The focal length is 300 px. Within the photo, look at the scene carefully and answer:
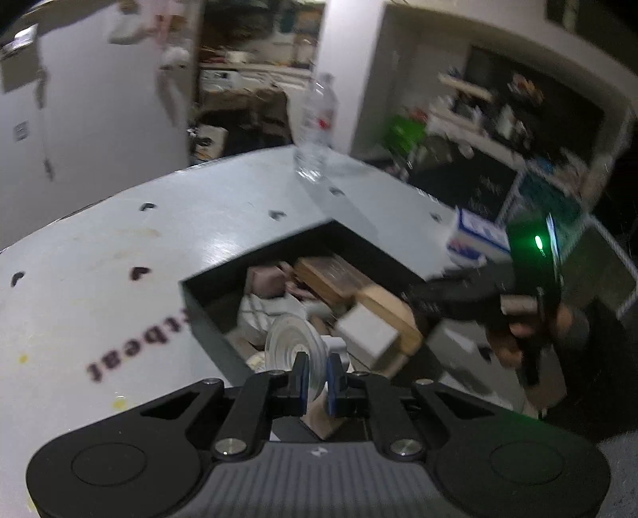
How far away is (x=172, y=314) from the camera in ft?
0.947

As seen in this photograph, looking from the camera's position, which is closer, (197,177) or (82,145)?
(197,177)

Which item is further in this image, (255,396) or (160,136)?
(160,136)

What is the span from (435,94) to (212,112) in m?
1.534

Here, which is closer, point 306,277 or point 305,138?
point 306,277

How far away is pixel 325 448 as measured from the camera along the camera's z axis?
0.200 feet

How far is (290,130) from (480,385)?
1.327 metres

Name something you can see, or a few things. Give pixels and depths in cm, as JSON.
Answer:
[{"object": "black open cardboard box", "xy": [207, 318], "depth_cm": 21.1}]

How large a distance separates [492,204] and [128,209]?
5.229 feet

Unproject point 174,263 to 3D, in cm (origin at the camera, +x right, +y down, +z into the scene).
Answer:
(-18.1, -3.5, 34.4)

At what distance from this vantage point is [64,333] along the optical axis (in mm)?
235

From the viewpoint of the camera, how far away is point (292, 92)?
5.908ft

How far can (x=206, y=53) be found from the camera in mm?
2173

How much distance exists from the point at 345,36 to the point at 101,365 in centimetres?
200.6

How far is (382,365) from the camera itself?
0.932 ft

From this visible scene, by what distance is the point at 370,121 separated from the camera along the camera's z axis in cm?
168.4

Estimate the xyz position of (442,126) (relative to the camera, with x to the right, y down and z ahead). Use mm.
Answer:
(693, -921, 1385)

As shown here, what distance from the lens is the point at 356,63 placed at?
1.394m
